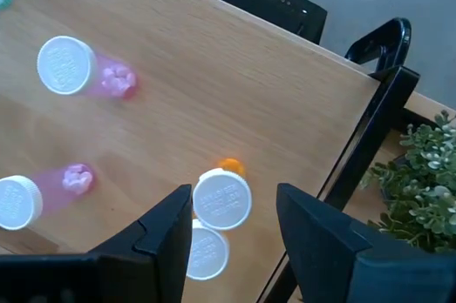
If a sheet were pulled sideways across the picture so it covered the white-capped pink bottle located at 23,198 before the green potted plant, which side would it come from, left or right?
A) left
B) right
A) left
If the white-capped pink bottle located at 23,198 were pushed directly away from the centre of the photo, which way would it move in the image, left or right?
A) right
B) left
B) left
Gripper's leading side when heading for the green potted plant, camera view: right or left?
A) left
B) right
B) right
